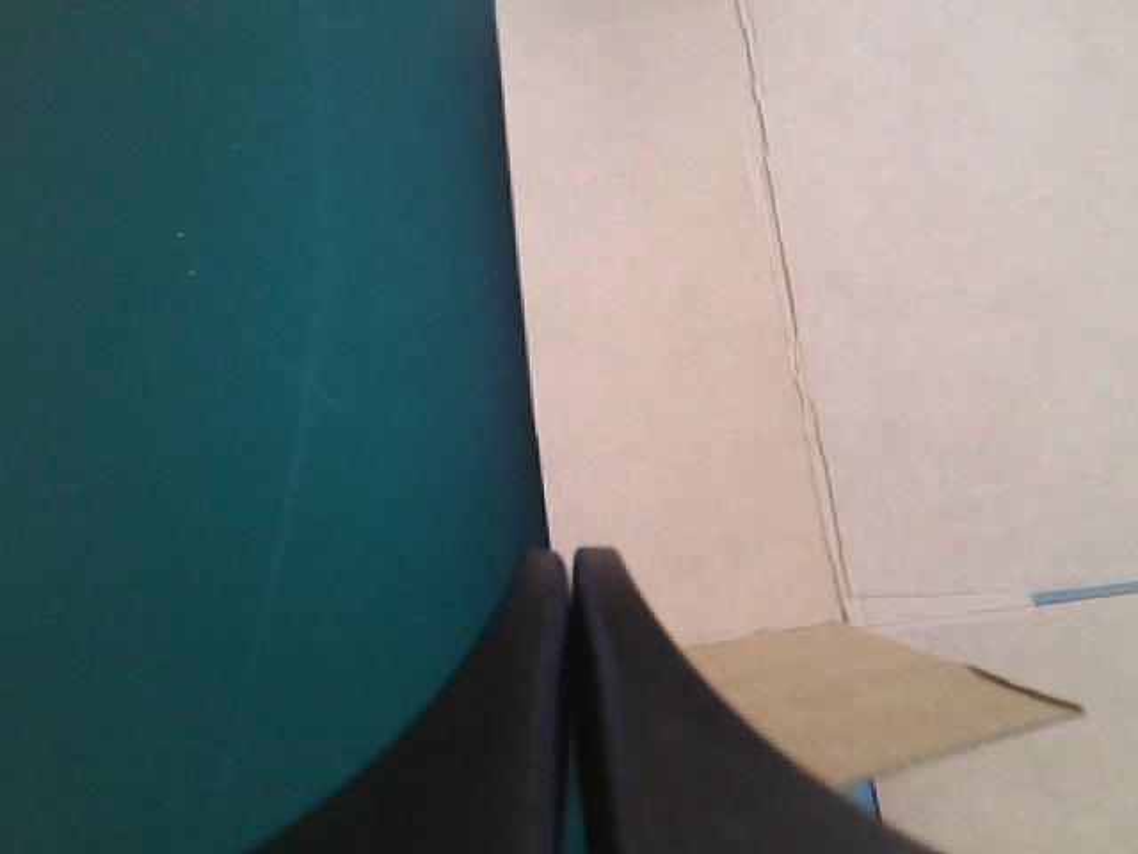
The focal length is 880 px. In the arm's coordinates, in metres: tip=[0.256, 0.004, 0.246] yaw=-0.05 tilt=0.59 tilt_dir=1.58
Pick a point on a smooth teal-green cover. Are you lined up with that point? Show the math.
Smooth teal-green cover: pixel (271, 488)
Going straight down, the gripper lands at: (591, 596)
Error right in the image ~ -0.108 m
Error up in the image ~ 0.040 m
Image right, in the arm's axes = (cos(yaw), sin(yaw)) = (cos(-0.05), sin(-0.05)) = (0.999, -0.050)
Image up, in the arm's axes = (-sin(yaw), cos(yaw)) = (0.050, 0.999)
Move = error right * image right + error up * image up = -0.108 * (0.999, -0.050) + 0.040 * (0.050, 0.999) = (-0.106, 0.045) m
Goal = tip + move = (0.256, 0.004) + (-0.106, 0.045) = (0.150, 0.049) m
Distance to move = sqrt((-0.106)**2 + 0.045**2) = 0.115 m
Lined up (within 0.02 m)? 0.115 >= 0.02, so no
